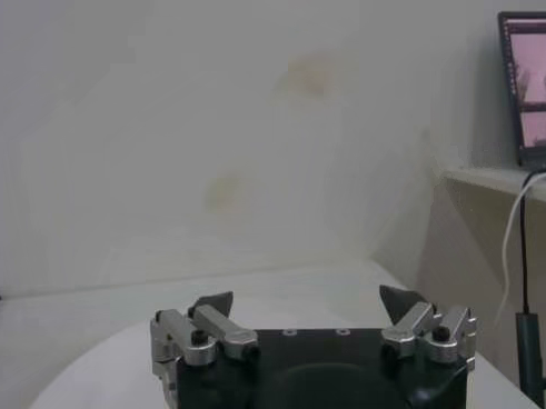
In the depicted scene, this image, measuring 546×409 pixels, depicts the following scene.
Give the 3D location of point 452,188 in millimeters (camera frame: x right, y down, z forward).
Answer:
(326, -29, 650)

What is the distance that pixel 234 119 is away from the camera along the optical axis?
58.0 cm

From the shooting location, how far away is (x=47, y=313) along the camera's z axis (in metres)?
0.53

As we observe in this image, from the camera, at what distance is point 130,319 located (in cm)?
49.8

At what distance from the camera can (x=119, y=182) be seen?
578 millimetres

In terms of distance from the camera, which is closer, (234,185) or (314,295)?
(314,295)

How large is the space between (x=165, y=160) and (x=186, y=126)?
63mm

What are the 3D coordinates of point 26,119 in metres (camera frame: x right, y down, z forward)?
(-0.355, -0.122, 0.543)

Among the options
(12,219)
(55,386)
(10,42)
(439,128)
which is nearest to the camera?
(55,386)

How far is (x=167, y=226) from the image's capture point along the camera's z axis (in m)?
0.60

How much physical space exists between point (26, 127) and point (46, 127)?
0.087 feet

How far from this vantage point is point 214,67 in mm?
561

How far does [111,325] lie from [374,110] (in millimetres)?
509

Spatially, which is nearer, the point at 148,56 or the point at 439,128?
the point at 148,56

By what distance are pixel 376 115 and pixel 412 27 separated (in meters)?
0.15

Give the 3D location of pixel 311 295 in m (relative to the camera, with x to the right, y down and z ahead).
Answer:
(0.058, 0.134, 0.536)

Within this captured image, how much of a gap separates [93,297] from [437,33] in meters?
0.69

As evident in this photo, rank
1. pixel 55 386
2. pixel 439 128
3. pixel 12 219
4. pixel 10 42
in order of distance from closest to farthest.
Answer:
pixel 55 386 < pixel 10 42 < pixel 12 219 < pixel 439 128

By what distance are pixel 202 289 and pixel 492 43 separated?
63.3 cm

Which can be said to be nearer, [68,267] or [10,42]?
[10,42]

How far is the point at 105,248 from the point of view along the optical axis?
59.5 cm

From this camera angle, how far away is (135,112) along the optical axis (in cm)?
56.0

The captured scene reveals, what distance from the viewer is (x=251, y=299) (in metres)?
0.53
